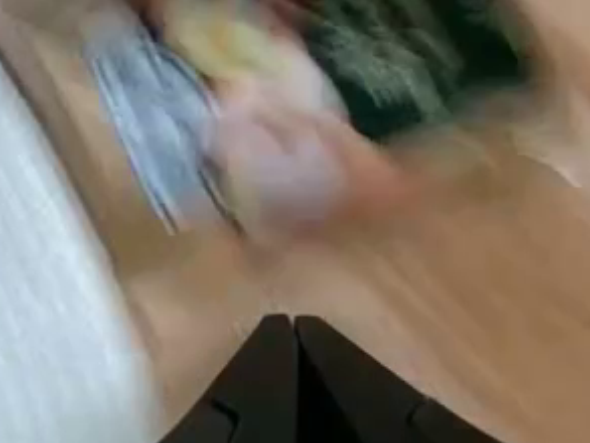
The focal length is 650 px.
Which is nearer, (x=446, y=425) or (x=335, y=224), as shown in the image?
(x=446, y=425)

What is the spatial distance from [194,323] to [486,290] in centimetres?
5.0

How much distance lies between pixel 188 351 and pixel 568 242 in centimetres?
6.6

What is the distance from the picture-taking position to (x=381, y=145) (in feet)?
0.36

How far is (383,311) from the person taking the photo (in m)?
0.11

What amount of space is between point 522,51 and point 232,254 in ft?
0.19

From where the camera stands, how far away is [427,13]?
109 millimetres

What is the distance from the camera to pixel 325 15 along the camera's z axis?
11.1cm

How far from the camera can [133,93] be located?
4.58 inches

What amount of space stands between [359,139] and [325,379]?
0.151 feet

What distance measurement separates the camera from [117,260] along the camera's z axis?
0.12m

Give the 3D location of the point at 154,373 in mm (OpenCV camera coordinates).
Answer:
(-26, 28, 118)

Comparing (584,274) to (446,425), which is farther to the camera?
(584,274)

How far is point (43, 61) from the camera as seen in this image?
11.9 centimetres

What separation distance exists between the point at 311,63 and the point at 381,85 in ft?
0.04

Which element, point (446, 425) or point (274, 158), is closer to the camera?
point (446, 425)

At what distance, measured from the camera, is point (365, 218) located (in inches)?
4.39

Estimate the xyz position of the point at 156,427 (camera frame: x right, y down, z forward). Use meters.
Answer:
(-0.026, 0.038, 0.118)

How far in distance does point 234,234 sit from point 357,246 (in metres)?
0.02

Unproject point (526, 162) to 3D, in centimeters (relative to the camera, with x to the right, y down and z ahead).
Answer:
(3.7, -0.9, 10.8)

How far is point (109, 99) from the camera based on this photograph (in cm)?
11.7
